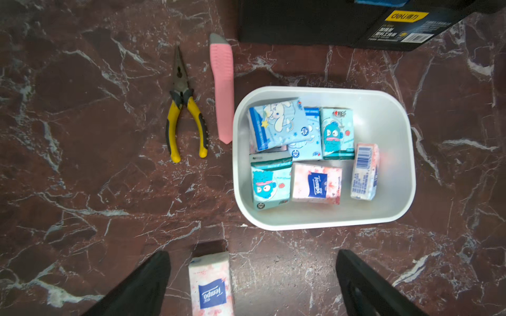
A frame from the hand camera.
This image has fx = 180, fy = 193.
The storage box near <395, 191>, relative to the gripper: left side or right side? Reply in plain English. That's right.
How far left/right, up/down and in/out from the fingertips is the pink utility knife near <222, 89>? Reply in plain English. 4.5 centimeters to the left, 5.2 centimeters up and 21.9 centimeters forward in the gripper frame.
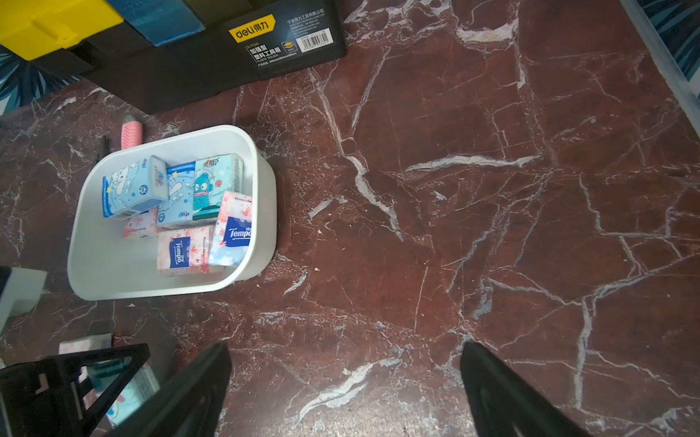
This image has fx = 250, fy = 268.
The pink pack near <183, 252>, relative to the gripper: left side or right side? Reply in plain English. That's left.
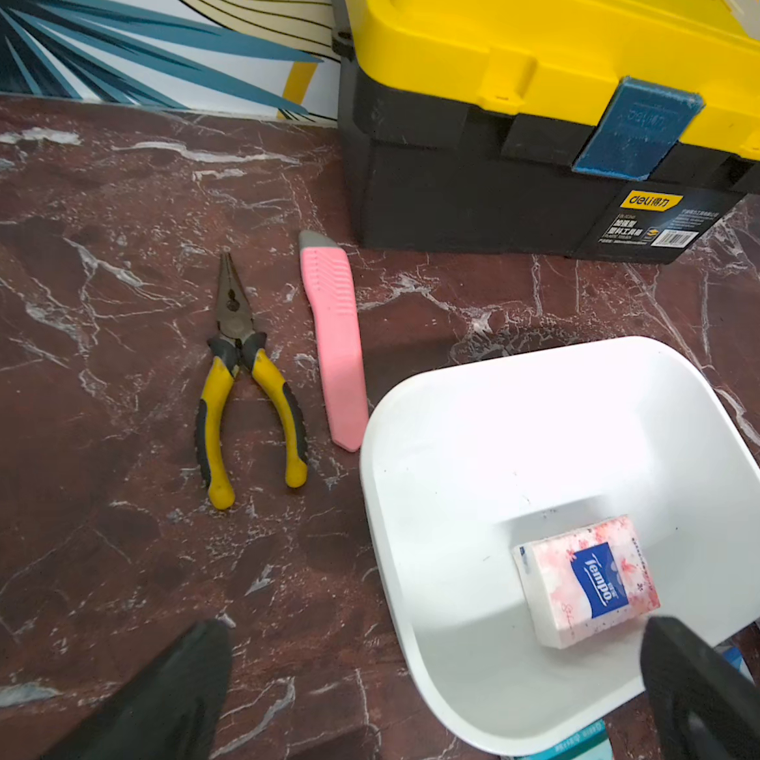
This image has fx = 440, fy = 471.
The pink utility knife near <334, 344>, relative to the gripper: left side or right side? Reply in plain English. That's left.
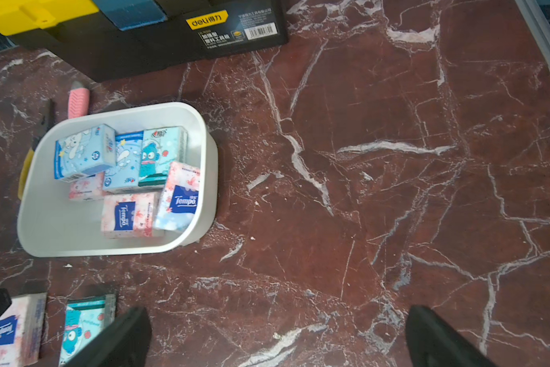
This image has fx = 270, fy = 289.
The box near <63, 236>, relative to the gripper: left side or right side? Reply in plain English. That's left.
